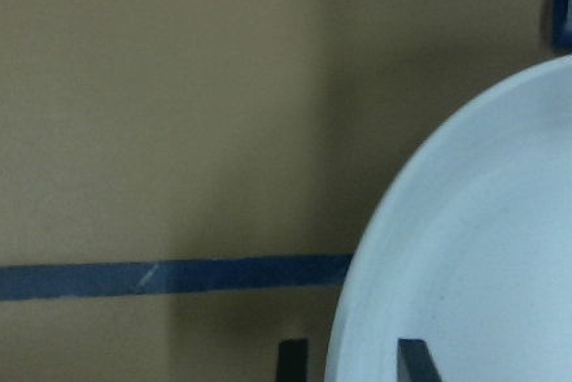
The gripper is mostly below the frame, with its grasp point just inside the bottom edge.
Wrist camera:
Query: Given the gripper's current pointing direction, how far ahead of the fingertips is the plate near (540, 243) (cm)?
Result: That'd be 4.9 centimetres.
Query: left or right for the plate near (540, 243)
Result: Right.
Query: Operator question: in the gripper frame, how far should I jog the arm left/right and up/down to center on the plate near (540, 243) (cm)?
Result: It's 6.9 centimetres to the right and 2.4 centimetres up.
